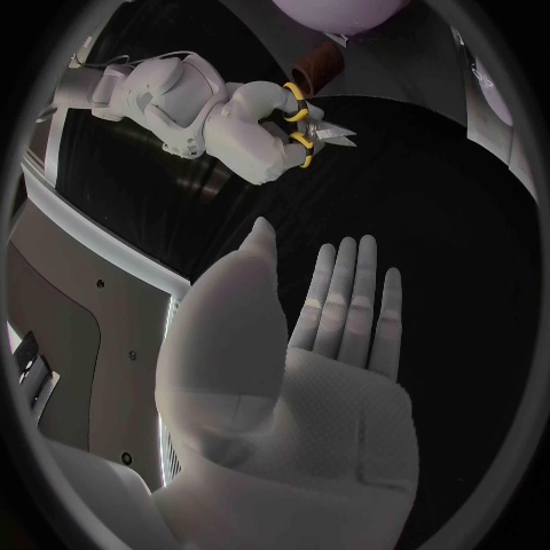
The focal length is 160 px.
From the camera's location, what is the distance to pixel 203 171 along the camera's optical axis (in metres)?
1.039

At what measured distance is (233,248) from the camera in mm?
1155

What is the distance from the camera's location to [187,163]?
95.3 centimetres

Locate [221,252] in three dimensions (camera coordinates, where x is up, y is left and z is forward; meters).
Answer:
(0.161, 0.471, 1.294)

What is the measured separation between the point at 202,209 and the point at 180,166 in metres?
0.354

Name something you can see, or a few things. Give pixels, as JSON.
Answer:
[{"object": "scissors", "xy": [306, 123]}]

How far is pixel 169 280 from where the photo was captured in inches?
56.19

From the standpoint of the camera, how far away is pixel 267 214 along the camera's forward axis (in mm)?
935

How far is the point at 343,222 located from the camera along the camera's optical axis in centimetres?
56.6

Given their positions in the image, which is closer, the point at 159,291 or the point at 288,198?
the point at 288,198

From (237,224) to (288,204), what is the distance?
0.532m

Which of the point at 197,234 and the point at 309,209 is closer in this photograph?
the point at 309,209

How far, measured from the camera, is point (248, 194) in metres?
1.197

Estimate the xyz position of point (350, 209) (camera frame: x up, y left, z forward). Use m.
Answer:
(0.211, -0.292, 0.553)

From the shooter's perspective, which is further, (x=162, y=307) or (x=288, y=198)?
(x=162, y=307)

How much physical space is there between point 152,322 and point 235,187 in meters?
1.210

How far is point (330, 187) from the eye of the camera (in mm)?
644

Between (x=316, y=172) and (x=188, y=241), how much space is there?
1.265 meters
